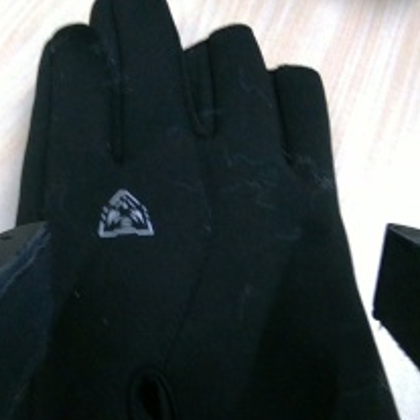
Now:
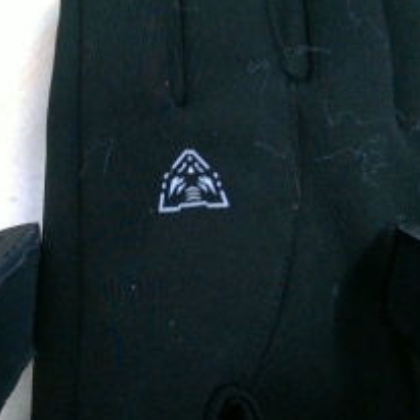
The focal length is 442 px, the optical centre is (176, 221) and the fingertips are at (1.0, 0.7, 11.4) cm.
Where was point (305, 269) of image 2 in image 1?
[212, 277]
